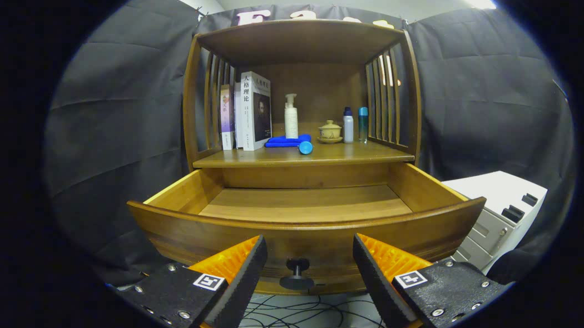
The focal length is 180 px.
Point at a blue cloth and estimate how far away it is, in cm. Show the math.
Location: (278, 142)
Opposite edges: (265, 143), (310, 139)
Span in pixels = √((310 − 265)² + (143 − 139)²) = 45 px
True span ≈ 14.4 cm
Depth = focal length × true span / span in pixels = 180 × 14.4 / 45 = 57.6 cm
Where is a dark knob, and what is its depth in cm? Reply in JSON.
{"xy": [295, 267], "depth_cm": 15.7}
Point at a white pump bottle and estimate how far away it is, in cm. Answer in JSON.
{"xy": [291, 111], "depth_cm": 58.3}
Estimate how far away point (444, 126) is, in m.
0.879
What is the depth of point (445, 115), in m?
0.851
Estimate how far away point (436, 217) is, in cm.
15.0
